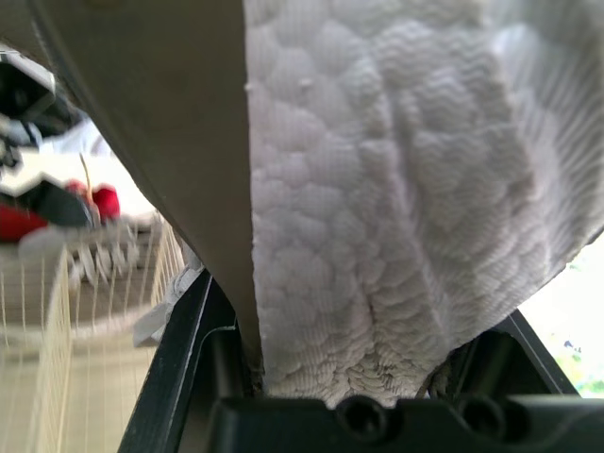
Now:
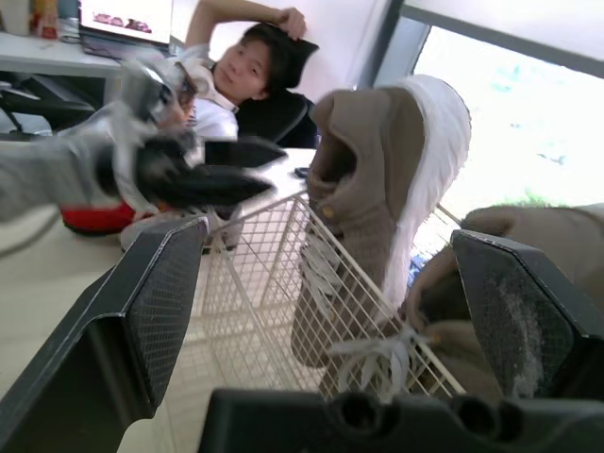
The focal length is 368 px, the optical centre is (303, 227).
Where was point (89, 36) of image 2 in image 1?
hidden
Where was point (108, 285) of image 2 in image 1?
on the gripper
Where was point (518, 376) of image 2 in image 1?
on the gripper
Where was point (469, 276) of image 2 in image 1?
on the gripper
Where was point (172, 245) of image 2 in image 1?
on the gripper
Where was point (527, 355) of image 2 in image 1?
on the gripper
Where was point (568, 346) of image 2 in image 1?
on the gripper
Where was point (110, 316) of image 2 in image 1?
on the gripper
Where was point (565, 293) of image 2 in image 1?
on the gripper
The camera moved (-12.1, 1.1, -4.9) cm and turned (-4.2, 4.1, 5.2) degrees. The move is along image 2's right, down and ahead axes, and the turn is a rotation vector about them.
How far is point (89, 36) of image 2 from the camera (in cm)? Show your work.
Same point in image 1: hidden, so can't triangulate
Depth ≈ 109.2 cm
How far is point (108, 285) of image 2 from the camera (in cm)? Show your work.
Same point in image 1: it moves with the camera, so can't triangulate
Depth ≈ 6.4 cm
